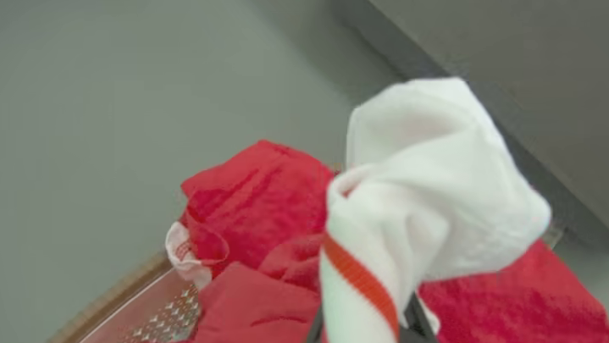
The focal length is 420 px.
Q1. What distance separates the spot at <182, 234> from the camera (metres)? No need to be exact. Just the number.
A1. 0.25

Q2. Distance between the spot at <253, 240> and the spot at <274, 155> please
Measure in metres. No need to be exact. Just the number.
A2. 0.06

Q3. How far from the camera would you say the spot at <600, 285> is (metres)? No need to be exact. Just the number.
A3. 0.44

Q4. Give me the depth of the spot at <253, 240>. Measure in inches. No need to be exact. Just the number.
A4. 10

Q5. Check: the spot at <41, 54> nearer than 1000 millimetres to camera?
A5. yep

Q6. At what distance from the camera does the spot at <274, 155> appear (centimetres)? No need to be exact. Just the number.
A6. 29

